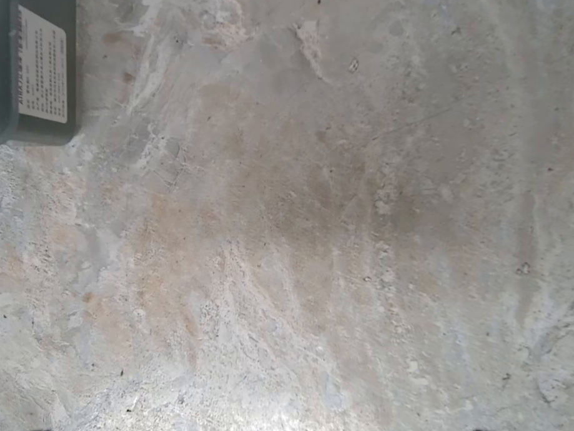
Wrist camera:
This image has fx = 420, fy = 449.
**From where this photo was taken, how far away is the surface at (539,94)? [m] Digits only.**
0.159

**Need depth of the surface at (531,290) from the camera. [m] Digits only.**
0.162

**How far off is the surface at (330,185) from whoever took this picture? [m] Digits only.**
0.170

